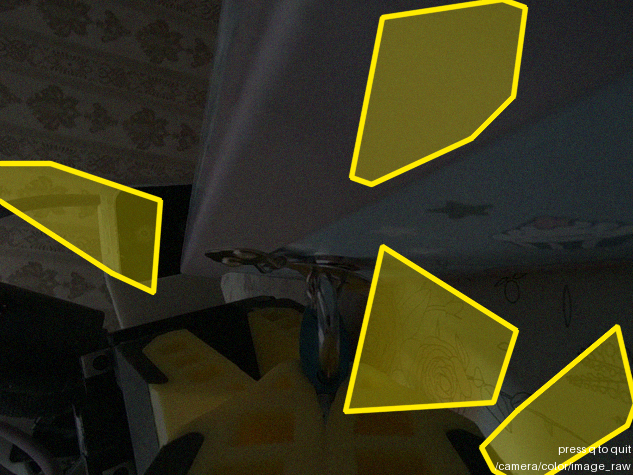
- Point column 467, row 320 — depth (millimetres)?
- 107 mm
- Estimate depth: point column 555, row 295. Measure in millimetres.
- 83 mm
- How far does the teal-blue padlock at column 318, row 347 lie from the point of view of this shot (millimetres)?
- 88 mm
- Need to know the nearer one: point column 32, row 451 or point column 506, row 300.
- point column 506, row 300
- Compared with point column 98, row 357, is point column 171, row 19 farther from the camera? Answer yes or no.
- yes
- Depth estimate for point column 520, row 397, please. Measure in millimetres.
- 87 mm
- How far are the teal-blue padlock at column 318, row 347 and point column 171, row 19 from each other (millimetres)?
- 701 mm
